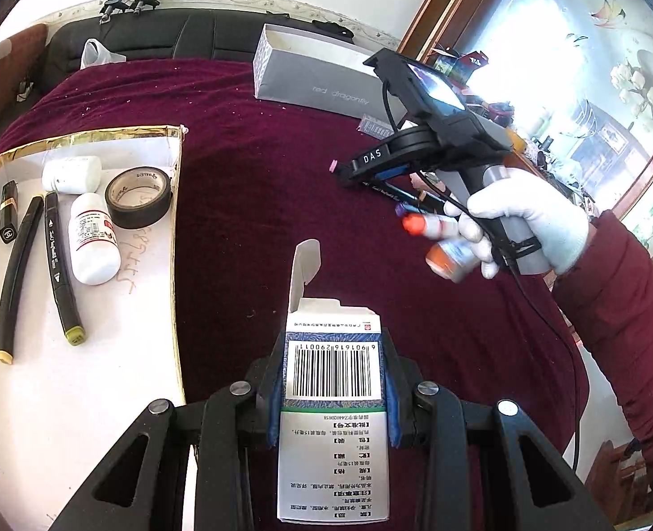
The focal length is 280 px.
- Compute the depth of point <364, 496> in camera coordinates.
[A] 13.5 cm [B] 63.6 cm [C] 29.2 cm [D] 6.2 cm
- D
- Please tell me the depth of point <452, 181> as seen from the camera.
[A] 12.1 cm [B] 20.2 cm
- B
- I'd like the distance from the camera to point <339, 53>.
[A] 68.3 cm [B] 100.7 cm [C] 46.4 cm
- C
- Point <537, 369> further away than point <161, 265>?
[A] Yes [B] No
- A
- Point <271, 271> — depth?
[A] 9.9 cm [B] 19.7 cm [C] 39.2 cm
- B
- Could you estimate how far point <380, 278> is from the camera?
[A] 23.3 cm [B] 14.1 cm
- A
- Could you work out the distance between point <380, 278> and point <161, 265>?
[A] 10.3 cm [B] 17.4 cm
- B
